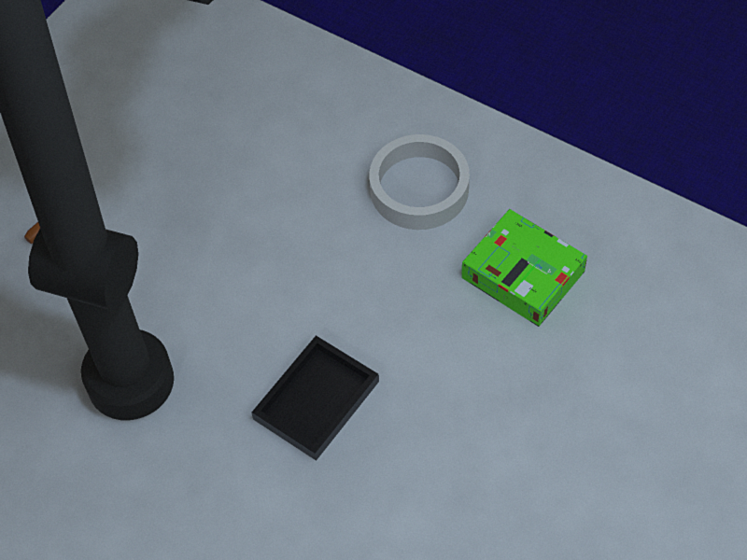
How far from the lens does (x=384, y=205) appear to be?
1.28 metres

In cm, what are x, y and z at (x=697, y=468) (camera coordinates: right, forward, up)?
(27.1, 115.3, -15.7)

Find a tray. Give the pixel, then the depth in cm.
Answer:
(316, 397), 119.8 cm

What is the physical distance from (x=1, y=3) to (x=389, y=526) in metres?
0.54

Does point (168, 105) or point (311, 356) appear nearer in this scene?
point (311, 356)

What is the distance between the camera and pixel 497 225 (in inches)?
49.42

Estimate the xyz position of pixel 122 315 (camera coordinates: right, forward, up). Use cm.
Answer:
(-19.8, 109.2, -2.8)

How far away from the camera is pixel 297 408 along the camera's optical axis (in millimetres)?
1192

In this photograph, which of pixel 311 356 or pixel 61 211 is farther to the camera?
pixel 311 356

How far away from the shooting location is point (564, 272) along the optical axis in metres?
1.23

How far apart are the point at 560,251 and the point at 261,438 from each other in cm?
31.3

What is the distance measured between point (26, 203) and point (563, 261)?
0.51 meters

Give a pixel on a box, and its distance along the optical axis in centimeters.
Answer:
[524,267], 123.0 centimeters

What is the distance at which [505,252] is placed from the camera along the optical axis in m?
1.24

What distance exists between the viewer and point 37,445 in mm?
1186

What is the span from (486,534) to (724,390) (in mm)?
245

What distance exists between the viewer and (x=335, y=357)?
3.973ft

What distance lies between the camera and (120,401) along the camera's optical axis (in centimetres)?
116.7
